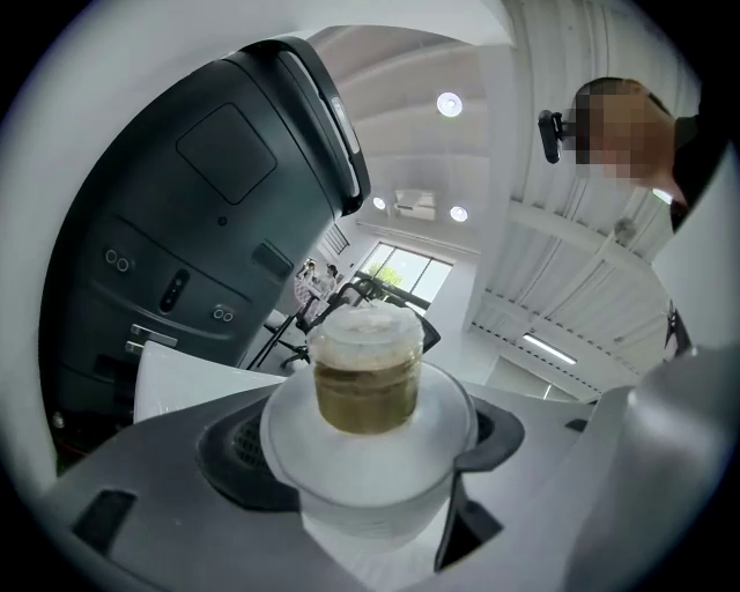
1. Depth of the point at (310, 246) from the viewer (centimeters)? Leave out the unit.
43.9
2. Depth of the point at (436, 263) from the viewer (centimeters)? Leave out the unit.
539.1
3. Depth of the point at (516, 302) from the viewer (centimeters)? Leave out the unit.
245.9
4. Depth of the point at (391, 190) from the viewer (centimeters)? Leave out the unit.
509.2
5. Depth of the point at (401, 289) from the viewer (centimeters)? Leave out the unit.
553.8
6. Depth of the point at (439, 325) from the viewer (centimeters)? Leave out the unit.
449.3
